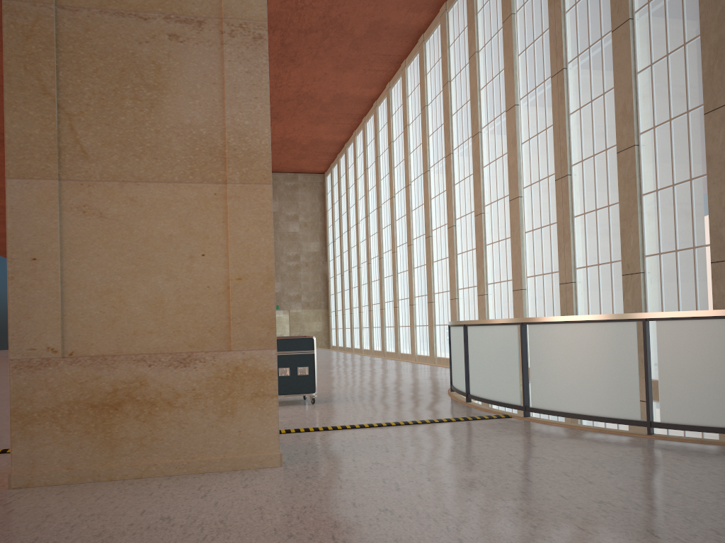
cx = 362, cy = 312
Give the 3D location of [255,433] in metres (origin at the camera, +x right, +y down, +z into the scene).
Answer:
(-1.32, 1.49, 7.70)

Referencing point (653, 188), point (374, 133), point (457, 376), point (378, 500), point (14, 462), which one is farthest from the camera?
point (374, 133)

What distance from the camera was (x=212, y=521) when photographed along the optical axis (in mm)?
5583

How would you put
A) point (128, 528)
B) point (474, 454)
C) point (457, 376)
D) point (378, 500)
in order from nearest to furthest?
point (128, 528), point (378, 500), point (474, 454), point (457, 376)

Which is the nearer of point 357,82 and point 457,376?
point 457,376

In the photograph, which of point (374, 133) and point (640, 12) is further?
point (374, 133)

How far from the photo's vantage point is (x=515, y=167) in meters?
23.8

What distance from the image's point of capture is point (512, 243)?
24.2 meters

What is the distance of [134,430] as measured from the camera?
7.38m

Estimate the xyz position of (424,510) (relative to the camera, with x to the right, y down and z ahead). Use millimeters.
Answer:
(565, 1806, 5718)

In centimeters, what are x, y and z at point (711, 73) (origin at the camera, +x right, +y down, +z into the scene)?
(806, -554, 1448)

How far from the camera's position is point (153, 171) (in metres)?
7.55

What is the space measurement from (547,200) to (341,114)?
89.3 ft

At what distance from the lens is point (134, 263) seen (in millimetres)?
7467

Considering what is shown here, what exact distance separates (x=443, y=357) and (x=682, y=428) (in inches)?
925

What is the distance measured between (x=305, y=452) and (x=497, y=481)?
116 inches

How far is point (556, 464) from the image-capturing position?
7.39 metres

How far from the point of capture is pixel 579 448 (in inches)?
325

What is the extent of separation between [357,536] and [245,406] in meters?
3.05

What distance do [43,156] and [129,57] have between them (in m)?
1.57

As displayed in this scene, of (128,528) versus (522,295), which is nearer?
(128,528)

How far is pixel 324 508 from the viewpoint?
19.3 ft

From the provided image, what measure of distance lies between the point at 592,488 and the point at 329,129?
46041 mm
